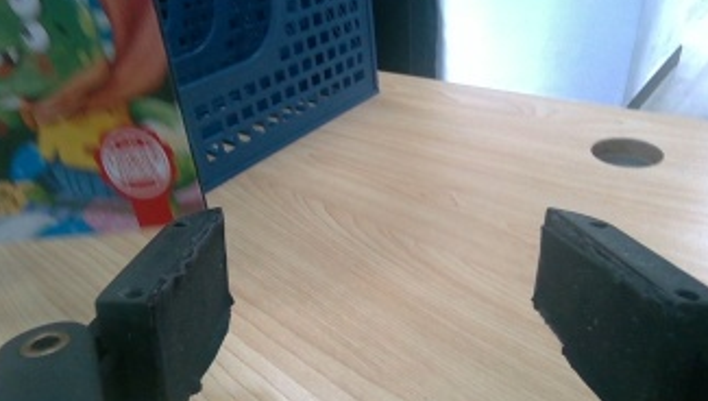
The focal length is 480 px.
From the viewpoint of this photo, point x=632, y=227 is 301 mm away.
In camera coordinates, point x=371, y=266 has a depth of 297 mm.
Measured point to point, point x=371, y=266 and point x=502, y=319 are 85 mm apart.
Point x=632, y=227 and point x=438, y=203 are 124 mm apart.
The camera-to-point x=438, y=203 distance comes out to 348 mm.
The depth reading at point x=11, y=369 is 57 mm.
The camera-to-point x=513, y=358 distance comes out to 229 mm.
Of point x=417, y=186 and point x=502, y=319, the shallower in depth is point x=502, y=319.
